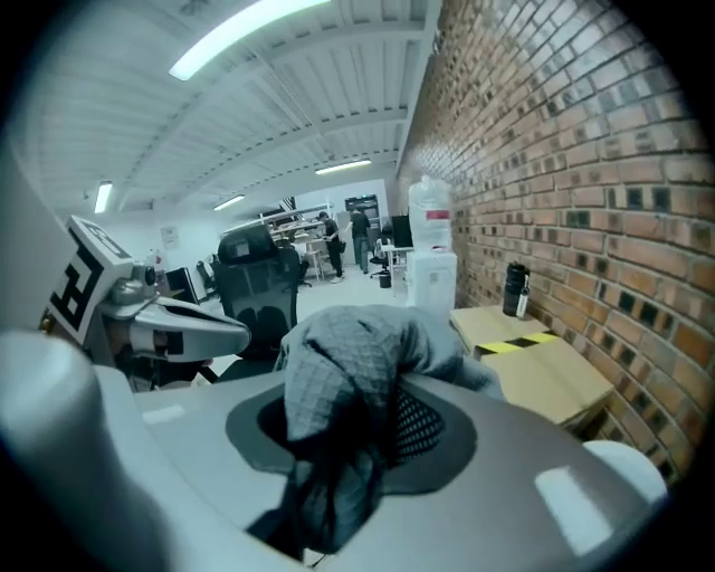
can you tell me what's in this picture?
it's a fisheye view of a workshop or office with a crumpled cloth up close, a chair, a cardboard box by a brick wall, and a couple of people standing in the background.
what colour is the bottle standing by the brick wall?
the bottle is black.
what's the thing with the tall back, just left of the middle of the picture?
that's an office chair.
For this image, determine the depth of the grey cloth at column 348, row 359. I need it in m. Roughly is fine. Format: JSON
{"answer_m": 0.08}
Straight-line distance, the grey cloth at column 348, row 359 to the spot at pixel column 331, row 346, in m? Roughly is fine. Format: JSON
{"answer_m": 0.01}
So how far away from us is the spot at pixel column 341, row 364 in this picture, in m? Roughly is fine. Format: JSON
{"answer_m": 0.08}
